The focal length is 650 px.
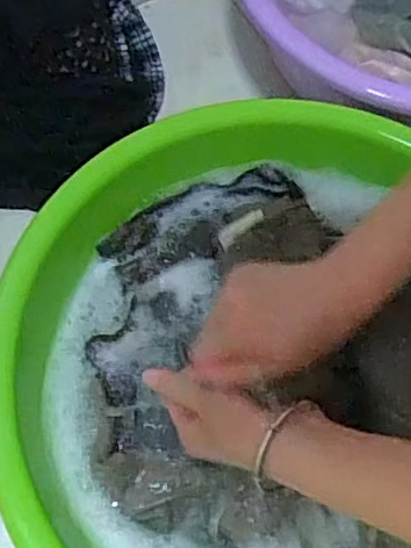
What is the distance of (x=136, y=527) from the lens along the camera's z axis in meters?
0.494

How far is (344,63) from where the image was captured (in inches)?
23.76

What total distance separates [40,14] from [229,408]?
1.425ft

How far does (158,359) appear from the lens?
547mm

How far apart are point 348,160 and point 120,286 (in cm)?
23.2

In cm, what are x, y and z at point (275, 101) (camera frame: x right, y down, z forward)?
(6.0, -14.8, 55.3)

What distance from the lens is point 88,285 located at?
561 millimetres

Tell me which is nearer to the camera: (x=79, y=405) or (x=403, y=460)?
(x=403, y=460)

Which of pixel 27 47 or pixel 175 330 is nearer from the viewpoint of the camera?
pixel 175 330

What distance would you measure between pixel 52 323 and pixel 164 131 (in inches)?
7.35

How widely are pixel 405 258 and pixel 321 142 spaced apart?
173mm

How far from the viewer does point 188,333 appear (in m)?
0.555

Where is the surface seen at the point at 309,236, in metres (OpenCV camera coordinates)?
(0.086, -0.032, 0.543)

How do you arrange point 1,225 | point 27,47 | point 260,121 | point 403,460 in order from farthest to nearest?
point 1,225, point 27,47, point 260,121, point 403,460

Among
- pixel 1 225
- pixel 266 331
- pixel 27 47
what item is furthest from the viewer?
pixel 1 225

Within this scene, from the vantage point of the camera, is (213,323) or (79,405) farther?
(79,405)

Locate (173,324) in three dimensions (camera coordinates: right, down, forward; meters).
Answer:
(-0.027, 0.043, 0.556)

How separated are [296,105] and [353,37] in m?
0.130

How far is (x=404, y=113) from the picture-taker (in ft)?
1.864

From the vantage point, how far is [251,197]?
59.5cm

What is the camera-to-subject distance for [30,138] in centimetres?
67.1

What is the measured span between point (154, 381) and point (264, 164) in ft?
0.756

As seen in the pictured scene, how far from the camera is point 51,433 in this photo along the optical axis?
0.507 meters
